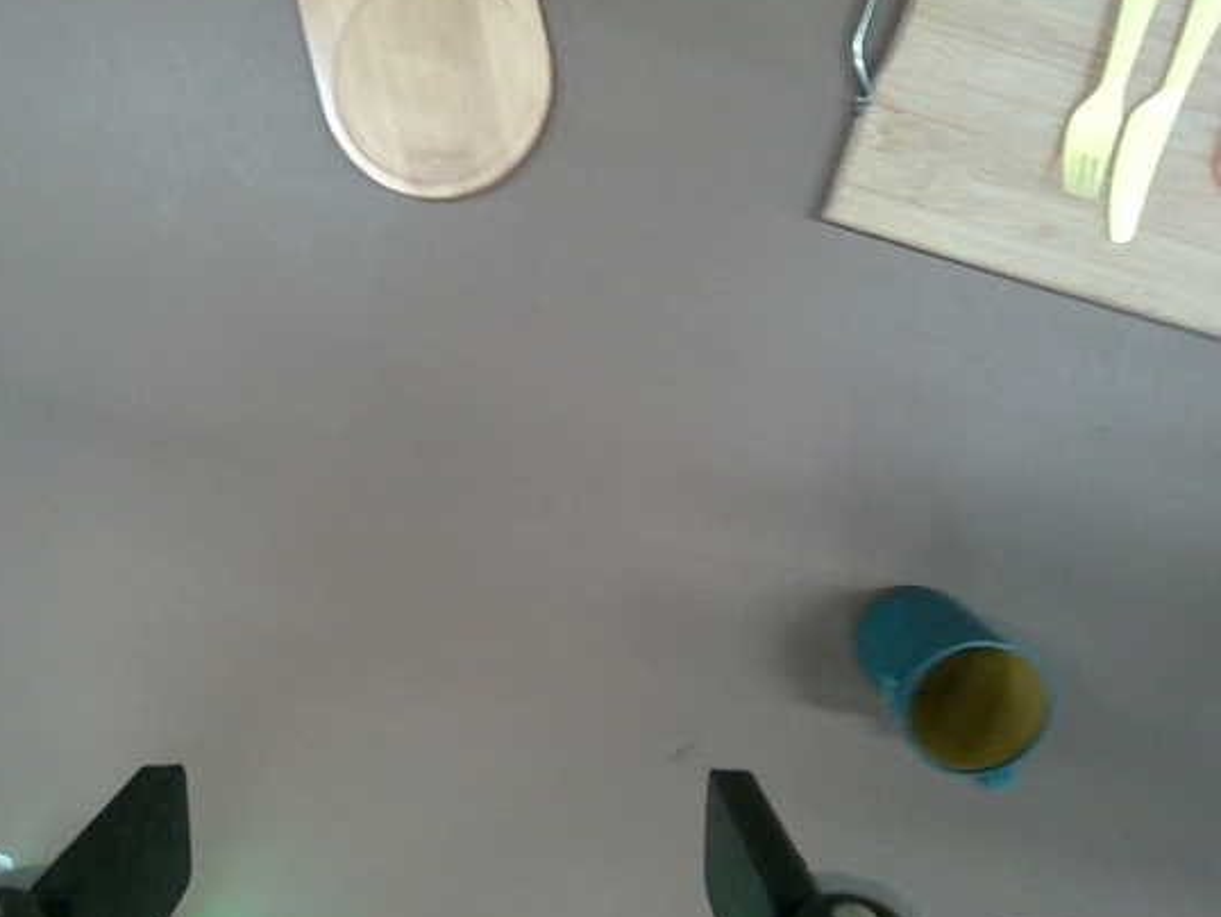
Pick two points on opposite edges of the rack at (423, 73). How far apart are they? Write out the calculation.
Actual size ~ 14.3 cm
Edge pixels: (312, 65), (552, 65)
Size in the image = 552 - 312 = 240 px
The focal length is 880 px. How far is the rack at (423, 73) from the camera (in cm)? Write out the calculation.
Distance = focal length * actual size / size in the image = 880 * 14.3 / 240 = 52.4 cm
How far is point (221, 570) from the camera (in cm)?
60.4
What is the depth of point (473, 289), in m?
0.55
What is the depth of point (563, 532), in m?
0.58
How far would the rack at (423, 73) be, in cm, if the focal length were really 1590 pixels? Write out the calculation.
Distance = focal length * actual size / size in the image = 1590 * 14.3 / 240 = 94.7 cm
